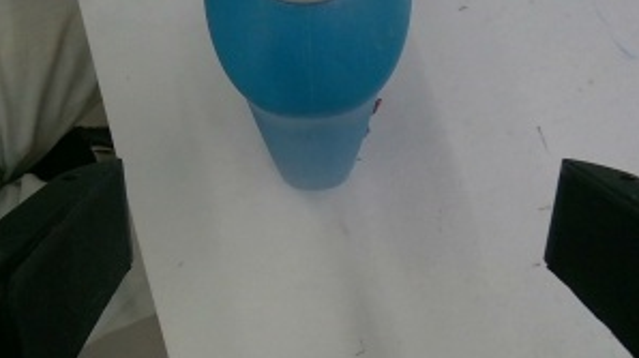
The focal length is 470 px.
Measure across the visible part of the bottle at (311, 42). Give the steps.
Physical size: about 4.6 cm
Edges: (213, 42), (404, 42)
Apparent size = 404 - 213 = 191 px
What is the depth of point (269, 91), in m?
0.112
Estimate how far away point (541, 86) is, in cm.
27.0
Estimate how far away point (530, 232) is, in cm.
25.6
